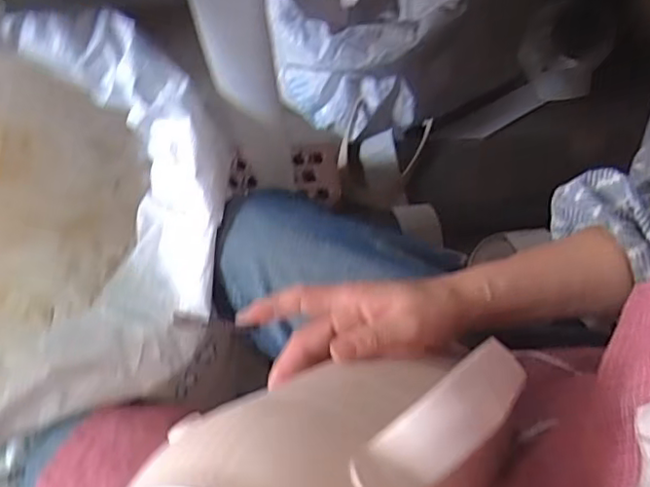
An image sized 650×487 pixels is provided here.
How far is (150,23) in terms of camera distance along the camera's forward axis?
52.3 centimetres

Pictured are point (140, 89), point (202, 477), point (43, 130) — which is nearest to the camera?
point (202, 477)

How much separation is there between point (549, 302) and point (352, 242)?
16.6 cm

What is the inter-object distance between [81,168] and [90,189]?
25 millimetres

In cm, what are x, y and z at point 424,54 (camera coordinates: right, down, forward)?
(15.8, -30.1, 101.2)

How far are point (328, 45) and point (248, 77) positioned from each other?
0.542 metres

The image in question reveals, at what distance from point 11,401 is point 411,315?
28.5 cm

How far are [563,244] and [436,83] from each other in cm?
80.2

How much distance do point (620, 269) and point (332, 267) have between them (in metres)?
0.207

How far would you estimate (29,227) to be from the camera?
2.029 ft

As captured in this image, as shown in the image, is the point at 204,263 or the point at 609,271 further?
the point at 204,263

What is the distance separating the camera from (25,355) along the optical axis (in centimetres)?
47.4

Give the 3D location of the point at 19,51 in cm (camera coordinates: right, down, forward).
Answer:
(-26.3, -16.6, 52.5)

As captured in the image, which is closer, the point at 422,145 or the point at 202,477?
the point at 202,477

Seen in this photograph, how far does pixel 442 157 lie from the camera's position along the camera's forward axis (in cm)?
111.1

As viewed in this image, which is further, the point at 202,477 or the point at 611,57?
the point at 611,57

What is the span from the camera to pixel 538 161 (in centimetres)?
116.3

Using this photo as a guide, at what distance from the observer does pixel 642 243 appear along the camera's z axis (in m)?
0.405

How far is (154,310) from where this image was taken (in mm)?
539

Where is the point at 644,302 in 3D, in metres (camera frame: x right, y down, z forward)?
(0.158, 0.029, 0.325)

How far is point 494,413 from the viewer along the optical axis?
248 millimetres

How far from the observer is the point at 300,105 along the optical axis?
119.2 centimetres

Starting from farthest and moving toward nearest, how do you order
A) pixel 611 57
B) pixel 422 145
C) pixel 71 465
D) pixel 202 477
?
pixel 611 57 → pixel 422 145 → pixel 71 465 → pixel 202 477
